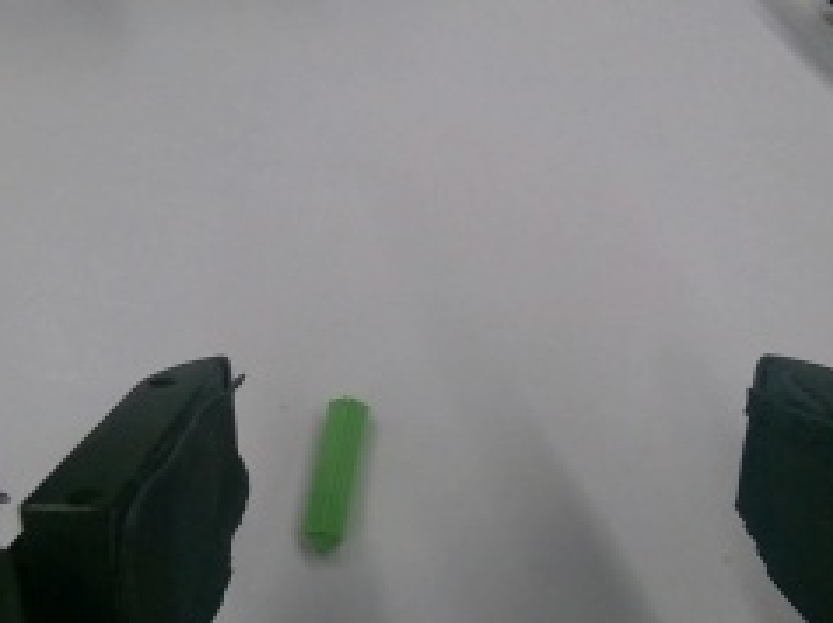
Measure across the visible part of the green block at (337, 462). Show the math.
Real size ≈ 2.6 cm
Edge pixels: (320, 551), (350, 400)
Size in pixels = √((350 - 320)² + (551 - 400)²) = 154 px
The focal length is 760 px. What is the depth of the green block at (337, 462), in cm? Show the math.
Distance from the camera = focal length · real size / size in pixels = 760 · 2.6 / 154 = 12.8 cm
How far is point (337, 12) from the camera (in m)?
0.194
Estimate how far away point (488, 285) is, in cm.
15.1
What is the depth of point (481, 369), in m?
0.141
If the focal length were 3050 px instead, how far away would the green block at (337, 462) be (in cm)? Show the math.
Distance from the camera = focal length · real size / size in pixels = 3050 · 2.6 / 154 = 51.5 cm
